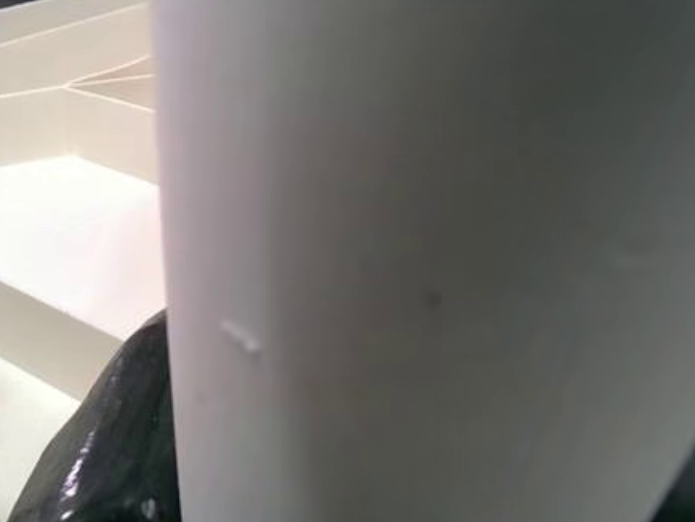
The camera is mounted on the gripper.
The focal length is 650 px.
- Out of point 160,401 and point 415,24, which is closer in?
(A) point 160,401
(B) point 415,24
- B
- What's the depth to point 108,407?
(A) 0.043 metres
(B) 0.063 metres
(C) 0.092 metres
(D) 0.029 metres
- B
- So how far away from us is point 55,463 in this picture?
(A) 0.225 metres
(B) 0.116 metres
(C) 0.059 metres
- C
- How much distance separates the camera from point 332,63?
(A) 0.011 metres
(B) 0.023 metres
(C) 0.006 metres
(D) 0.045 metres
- D
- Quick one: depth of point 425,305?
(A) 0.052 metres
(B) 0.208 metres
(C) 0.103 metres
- A
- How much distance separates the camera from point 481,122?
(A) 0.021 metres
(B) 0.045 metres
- B
